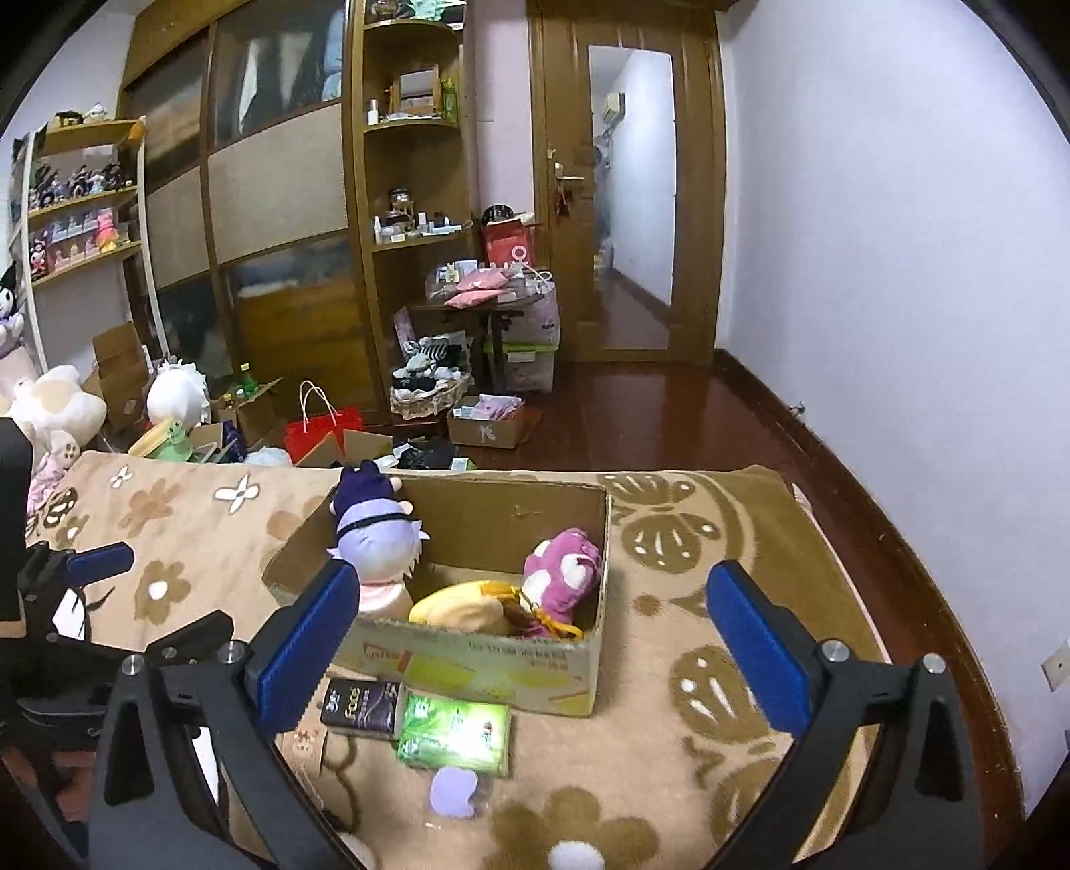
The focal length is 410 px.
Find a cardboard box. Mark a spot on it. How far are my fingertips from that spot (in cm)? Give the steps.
Where the fingertips would meet: pixel (536, 558), depth ~ 12.9 cm
Cardboard box: pixel (481, 433), depth ~ 135.4 cm
Forward = object depth - fingertip depth = 135.4 - 12.9 = 122.5 cm
Right of the fingertips ~ -17.3 cm
Down from the fingertips ~ -7.3 cm
Total distance = sqrt(forward**2 + right**2 + down**2) = sqrt(122.5**2 + (-17.3)**2 + (-7.3)**2) = 123.9 cm
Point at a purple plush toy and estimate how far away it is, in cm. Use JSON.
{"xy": [380, 542], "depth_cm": 29.7}
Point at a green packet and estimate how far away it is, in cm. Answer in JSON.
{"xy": [443, 732], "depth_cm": 22.3}
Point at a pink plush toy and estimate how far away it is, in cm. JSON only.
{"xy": [562, 566], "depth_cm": 30.6}
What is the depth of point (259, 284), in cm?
130.5
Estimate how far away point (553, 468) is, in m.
1.32
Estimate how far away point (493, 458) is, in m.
1.37
